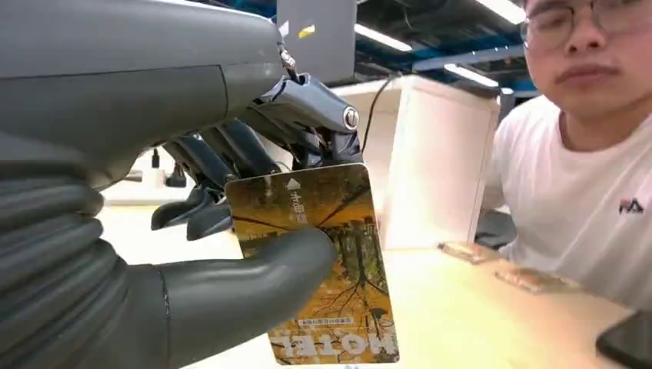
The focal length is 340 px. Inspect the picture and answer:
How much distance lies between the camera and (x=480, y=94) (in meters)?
0.513

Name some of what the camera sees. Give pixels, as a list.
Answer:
- card (352, 280)

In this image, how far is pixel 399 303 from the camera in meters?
0.310
